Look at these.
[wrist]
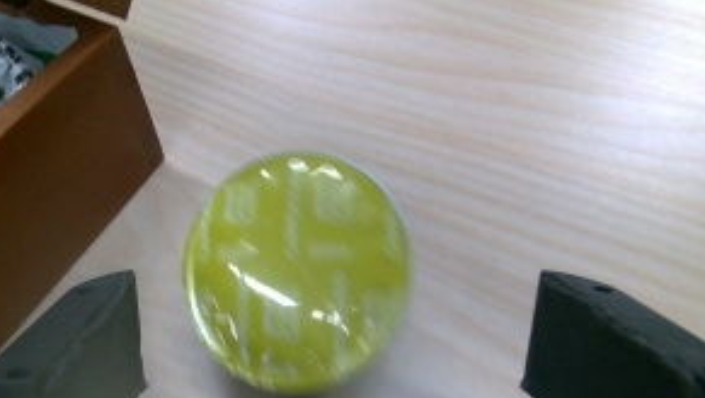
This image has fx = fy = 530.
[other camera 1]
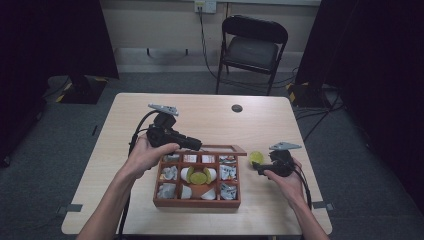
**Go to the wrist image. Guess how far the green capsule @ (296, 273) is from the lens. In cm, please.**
The camera is 11.1 centimetres from the green capsule @ (296, 273).

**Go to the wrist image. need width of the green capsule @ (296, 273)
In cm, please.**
I'd say 5.1 centimetres.

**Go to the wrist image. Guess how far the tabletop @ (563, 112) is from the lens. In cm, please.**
That's 17.8 centimetres.

